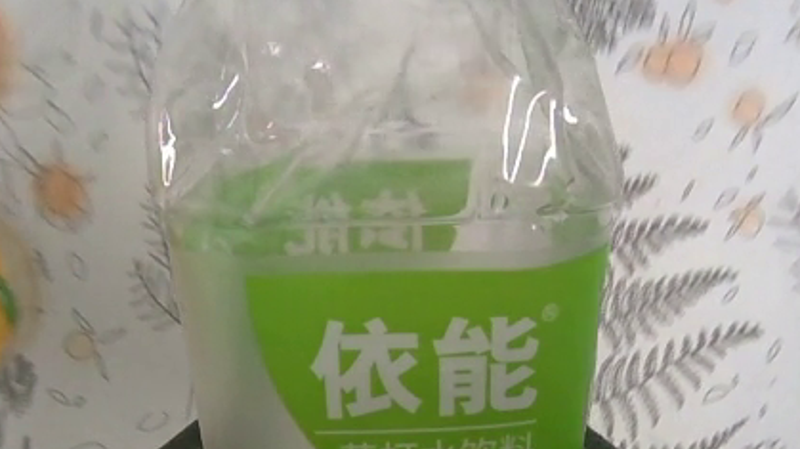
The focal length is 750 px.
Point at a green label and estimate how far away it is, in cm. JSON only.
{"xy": [434, 383], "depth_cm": 8.6}
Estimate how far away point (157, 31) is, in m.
0.224
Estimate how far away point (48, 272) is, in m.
0.237
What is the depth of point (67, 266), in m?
0.237
